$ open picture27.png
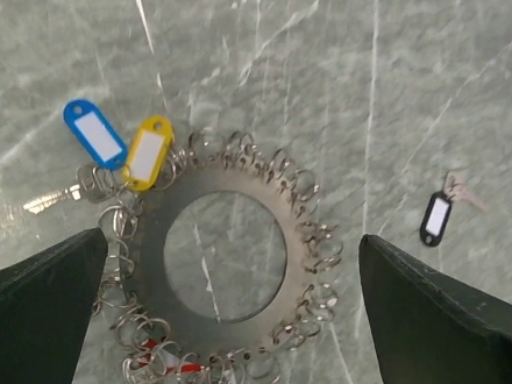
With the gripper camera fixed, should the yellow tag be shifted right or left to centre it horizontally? right
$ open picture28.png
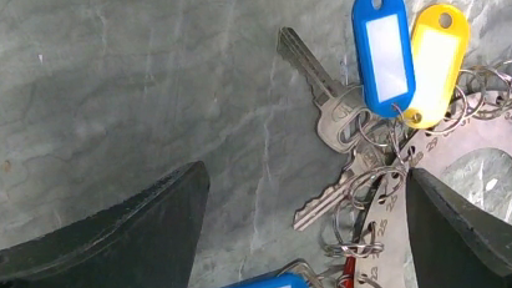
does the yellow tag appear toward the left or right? right
